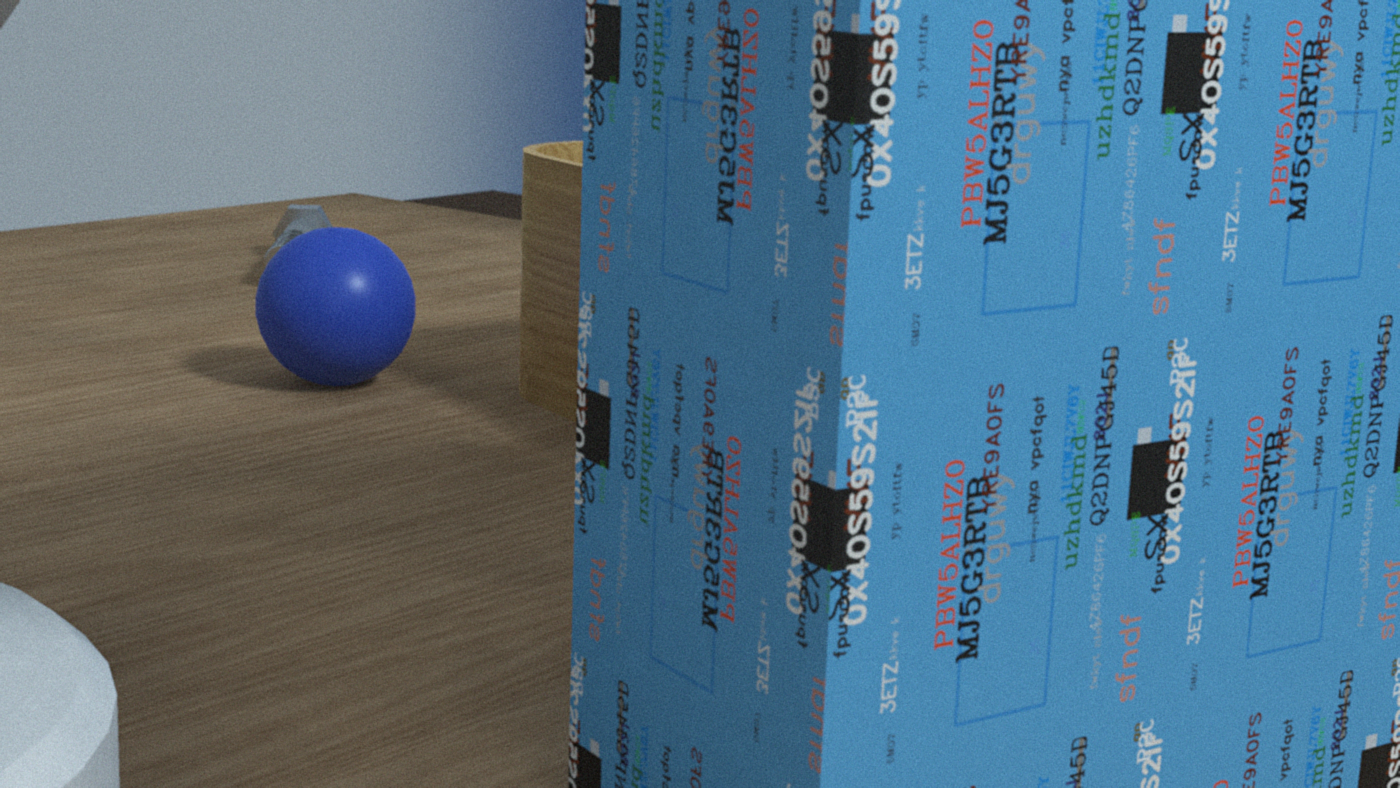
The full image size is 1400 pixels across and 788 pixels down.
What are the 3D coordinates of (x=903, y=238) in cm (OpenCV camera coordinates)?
(2.4, -1.8, 24.9)

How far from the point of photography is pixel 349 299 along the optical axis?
553 millimetres

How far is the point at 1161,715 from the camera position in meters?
0.29

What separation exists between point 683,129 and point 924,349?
44 mm

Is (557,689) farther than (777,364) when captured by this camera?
Yes

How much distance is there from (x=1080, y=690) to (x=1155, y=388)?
0.04 m

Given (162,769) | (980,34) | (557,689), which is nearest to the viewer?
(980,34)

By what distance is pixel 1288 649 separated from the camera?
0.998 feet

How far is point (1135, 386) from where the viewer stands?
0.904 feet

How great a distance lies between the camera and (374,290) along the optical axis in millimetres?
557

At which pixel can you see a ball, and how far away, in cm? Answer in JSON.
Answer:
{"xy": [335, 306], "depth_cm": 55.2}

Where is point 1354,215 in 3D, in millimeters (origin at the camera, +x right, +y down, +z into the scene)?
(90, -25, 292)

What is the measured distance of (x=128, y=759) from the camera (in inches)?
12.86

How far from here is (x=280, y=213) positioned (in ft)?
2.87

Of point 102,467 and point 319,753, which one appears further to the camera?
point 102,467

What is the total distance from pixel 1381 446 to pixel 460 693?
0.507 feet

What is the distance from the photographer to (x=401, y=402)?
560 millimetres

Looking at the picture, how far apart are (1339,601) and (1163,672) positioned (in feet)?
0.12
